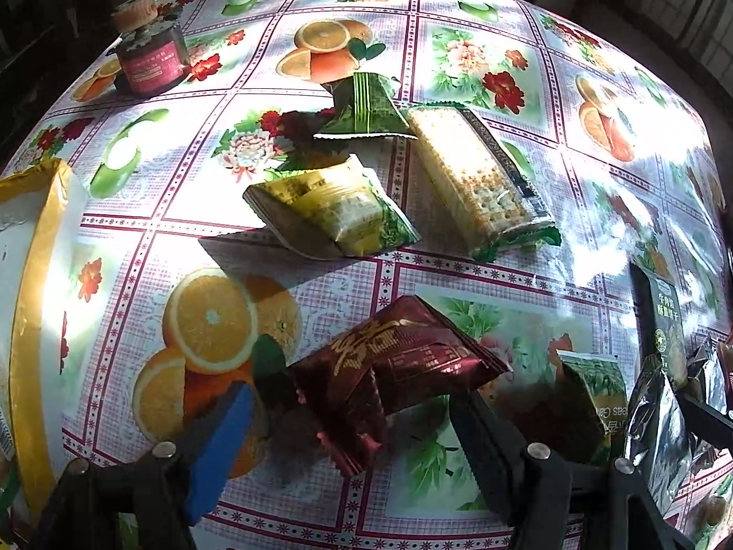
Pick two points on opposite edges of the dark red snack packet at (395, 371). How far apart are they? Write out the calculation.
Real span ≈ 5.8 cm
Opposite edges: (316, 425), (458, 328)
Span in pixels = sqrt((458 - 316)^2 + (425 - 328)^2) = 172 px
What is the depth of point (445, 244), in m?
0.15
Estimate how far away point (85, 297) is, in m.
0.13
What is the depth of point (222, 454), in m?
0.08
